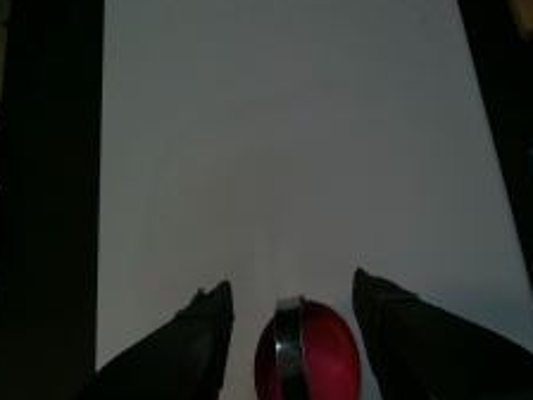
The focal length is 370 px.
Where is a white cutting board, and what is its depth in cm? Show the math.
Location: (298, 122)
Opposite edges: (101, 252), (519, 252)
Size in pixels = 519 - 101 = 418 px
Physical size ≈ 26.0 cm
Distance from the camera = focal length · physical size / size in pixels = 370 · 26.0 / 418 = 23.0 cm
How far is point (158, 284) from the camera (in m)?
0.24
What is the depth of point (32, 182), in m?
0.30
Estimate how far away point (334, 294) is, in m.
0.21
